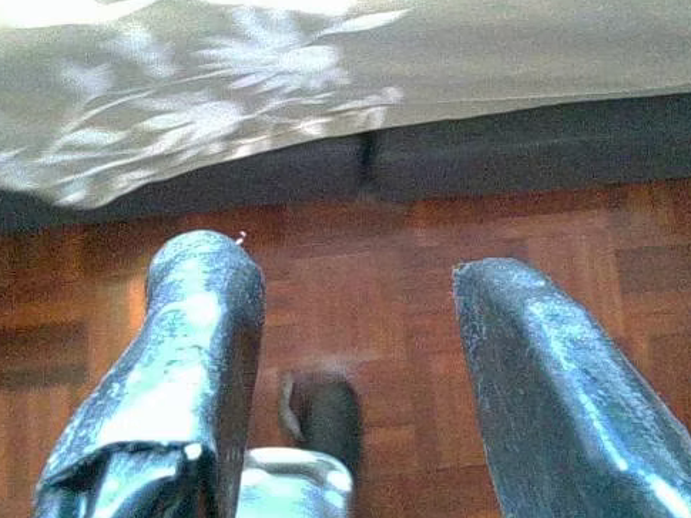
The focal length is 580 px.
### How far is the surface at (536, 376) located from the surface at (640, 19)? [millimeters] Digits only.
325

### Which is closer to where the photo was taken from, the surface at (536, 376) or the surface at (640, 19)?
surface at (536, 376)

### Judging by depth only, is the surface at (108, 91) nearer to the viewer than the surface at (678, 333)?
Yes.

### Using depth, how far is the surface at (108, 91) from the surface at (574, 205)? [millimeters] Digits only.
545

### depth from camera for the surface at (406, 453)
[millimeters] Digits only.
674

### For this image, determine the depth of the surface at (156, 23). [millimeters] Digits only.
291

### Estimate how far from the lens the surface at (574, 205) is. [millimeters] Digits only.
683

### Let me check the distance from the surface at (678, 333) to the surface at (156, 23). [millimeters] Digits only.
667

